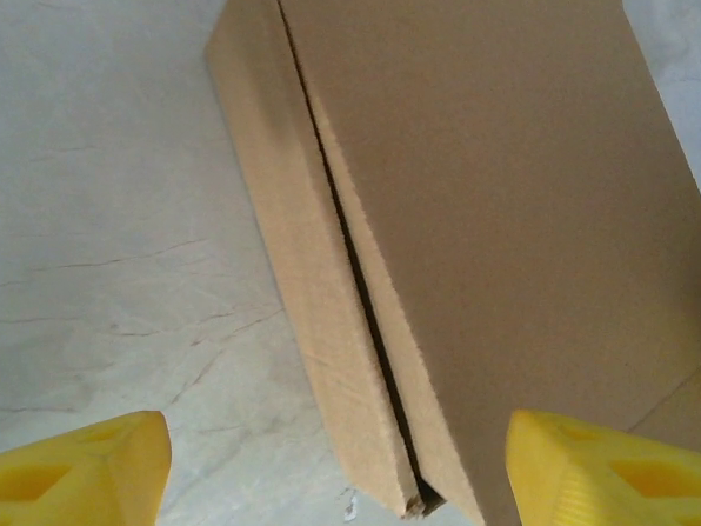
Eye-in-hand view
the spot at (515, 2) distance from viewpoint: 14.7 cm
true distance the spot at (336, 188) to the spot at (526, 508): 7.9 cm
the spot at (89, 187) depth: 13.4 cm
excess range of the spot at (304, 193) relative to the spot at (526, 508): 3.3 cm
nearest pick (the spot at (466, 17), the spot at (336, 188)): the spot at (336, 188)
